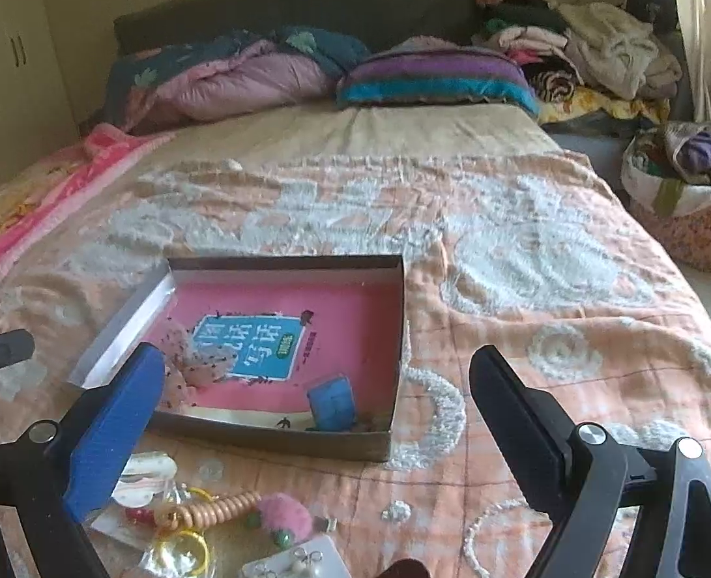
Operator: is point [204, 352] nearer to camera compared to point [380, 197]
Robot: Yes
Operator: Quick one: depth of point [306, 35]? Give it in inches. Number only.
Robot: 46.4
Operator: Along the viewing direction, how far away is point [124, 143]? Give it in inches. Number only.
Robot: 40.2
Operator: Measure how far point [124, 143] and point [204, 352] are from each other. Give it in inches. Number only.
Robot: 39.5
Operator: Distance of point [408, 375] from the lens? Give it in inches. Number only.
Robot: 13.7
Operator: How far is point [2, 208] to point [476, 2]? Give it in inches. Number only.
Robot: 86.2
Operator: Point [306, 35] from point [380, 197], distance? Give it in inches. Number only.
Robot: 36.4
